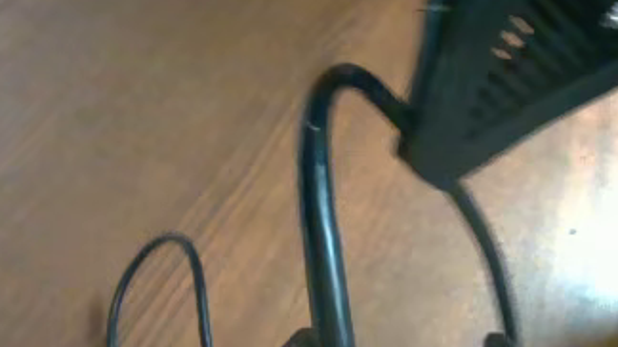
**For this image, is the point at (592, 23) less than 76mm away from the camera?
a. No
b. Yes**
a.

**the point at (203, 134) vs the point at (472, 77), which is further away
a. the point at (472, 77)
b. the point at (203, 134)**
b.

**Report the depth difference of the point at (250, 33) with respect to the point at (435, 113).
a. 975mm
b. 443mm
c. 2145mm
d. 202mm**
b.

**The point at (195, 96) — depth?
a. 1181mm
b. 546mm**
b.

